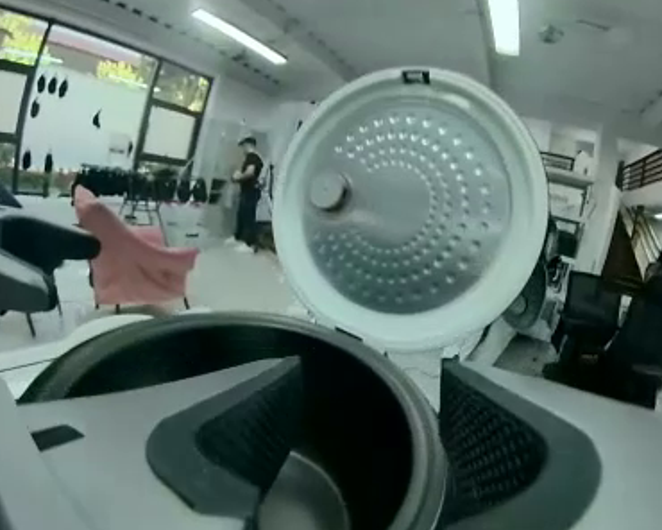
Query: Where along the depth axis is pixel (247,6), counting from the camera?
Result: 1.88 m
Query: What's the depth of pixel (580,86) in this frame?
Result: 1.75 m
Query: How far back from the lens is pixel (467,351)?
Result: 1.87 m
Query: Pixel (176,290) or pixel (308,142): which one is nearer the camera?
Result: pixel (308,142)
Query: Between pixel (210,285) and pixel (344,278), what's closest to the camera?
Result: pixel (344,278)
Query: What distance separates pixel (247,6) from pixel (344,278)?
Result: 3.04 m
